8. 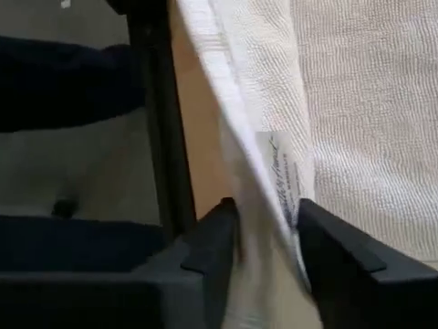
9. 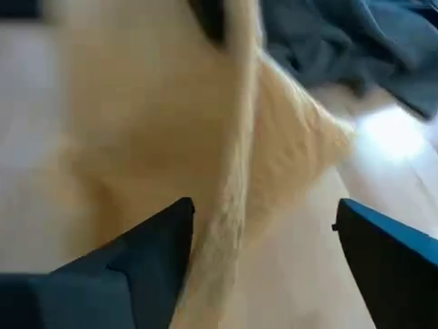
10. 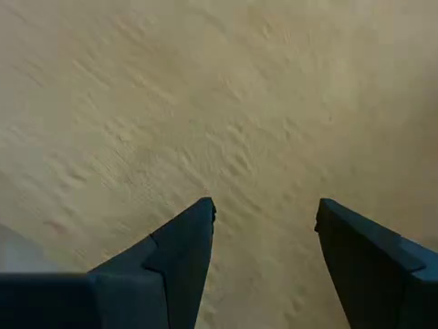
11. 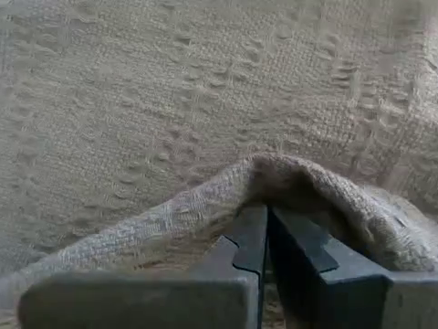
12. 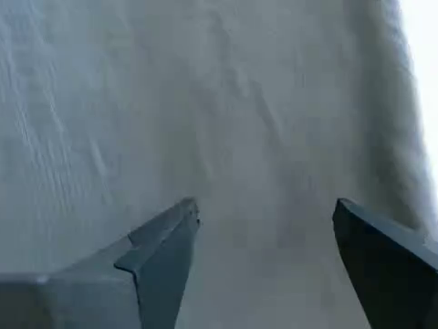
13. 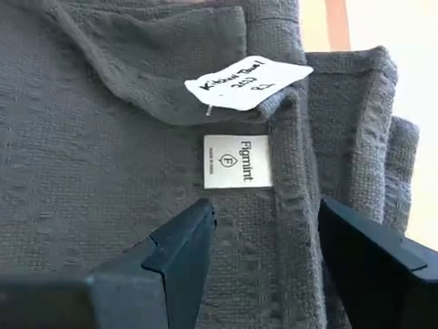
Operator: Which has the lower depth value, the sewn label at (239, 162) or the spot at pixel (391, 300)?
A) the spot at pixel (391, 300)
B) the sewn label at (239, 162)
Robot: A
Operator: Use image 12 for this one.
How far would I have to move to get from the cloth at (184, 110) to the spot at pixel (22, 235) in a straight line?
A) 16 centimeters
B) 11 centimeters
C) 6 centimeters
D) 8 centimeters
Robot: D
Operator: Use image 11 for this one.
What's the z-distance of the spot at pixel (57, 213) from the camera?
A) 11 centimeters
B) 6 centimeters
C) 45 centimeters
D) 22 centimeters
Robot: A
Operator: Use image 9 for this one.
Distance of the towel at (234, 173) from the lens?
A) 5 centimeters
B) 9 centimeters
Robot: B
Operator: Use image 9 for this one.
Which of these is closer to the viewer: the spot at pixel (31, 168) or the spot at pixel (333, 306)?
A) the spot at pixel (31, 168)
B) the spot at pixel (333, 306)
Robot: B
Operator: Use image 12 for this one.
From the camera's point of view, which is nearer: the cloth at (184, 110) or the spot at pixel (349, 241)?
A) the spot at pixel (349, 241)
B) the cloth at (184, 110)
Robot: A
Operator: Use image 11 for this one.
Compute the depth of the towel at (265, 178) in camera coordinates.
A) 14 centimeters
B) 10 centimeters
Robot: B
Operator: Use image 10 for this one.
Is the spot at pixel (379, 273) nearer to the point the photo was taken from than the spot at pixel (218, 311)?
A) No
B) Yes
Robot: B
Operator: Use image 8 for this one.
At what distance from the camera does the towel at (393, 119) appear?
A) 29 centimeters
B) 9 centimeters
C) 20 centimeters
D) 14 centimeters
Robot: D
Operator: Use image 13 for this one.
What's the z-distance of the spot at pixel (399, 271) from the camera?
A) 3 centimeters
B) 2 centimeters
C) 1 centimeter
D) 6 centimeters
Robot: D
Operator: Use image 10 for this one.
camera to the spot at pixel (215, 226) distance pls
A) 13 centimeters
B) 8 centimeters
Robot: A
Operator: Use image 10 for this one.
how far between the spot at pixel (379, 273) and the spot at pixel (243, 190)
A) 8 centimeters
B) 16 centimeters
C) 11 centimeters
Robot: A
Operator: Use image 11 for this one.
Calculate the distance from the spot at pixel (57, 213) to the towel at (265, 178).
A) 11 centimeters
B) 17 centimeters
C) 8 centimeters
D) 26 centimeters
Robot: C
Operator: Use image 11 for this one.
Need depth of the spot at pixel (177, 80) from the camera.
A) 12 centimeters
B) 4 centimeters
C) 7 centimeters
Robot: A
